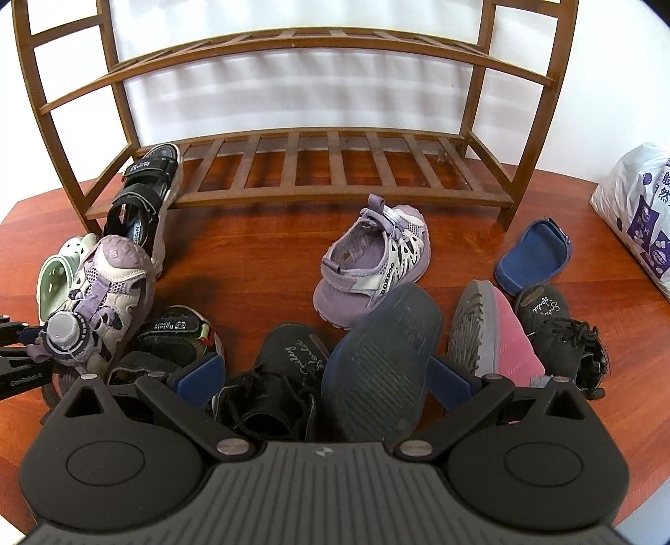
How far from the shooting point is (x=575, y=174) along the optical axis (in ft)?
1.918

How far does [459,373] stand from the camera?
0.102 metres

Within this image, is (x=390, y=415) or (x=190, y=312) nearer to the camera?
(x=390, y=415)

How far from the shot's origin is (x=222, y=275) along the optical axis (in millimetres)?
374

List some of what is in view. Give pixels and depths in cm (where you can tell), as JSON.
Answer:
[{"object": "pink shoe", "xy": [498, 331], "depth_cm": 22.3}, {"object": "black sneaker", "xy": [276, 373], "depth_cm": 23.7}, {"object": "upturned navy slipper", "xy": [381, 351], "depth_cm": 22.8}, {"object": "blue slide", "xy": [533, 255], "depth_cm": 37.4}, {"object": "plastic bag", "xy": [641, 209]}]

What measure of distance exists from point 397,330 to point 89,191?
0.502 meters

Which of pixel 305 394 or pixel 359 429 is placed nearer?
pixel 359 429

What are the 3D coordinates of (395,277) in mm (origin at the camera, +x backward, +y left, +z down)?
(-320, -73, -3)

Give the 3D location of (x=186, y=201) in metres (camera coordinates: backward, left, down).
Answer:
(-0.389, 0.189, -0.109)

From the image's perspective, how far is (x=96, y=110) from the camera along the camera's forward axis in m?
0.442

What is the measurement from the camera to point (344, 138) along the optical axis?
0.558 meters

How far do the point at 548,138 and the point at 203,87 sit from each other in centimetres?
73.5

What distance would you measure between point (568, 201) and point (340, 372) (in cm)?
65.8

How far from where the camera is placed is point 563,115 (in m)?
0.471

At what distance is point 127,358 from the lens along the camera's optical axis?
20.1cm

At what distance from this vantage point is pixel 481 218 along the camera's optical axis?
0.453m

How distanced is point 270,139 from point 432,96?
1.056 feet

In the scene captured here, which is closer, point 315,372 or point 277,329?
point 315,372
